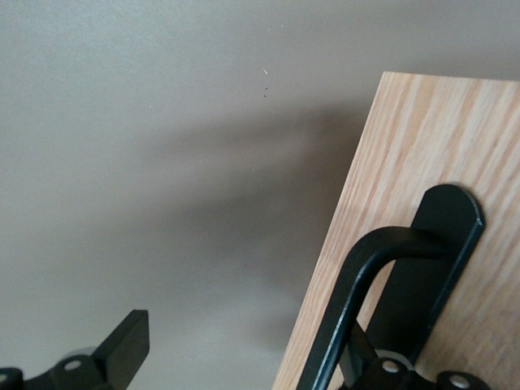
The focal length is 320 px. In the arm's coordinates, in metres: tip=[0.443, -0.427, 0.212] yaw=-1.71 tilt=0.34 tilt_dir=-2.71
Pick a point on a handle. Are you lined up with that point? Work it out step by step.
Handle: pixel (357, 284)
Where the gripper would land: (214, 168)
Offset right in the image ≈ 0.041 m
Offset up in the image ≈ 0.037 m (measured parallel to the ground, though from here the point appears below the landing spot)
Image right, in the arm's axes = (cos(yaw), sin(yaw)) = (cos(-1.71), sin(-1.71)) = (-0.139, -0.990)
Image up, in the arm's axes = (-sin(yaw), cos(yaw)) = (0.990, -0.139)
Move = offset right × image right + offset up × image up = 0.041 × (-0.139, -0.990) + 0.037 × (0.990, -0.139) = (0.031, -0.046) m
New position = tip + move = (0.443, -0.427) + (0.031, -0.046) = (0.474, -0.473) m
Distance to move = √(0.031² + (-0.046)²) = 0.055 m
Lined up (within 0.02 m)? 0.055 ≥ 0.02, so no
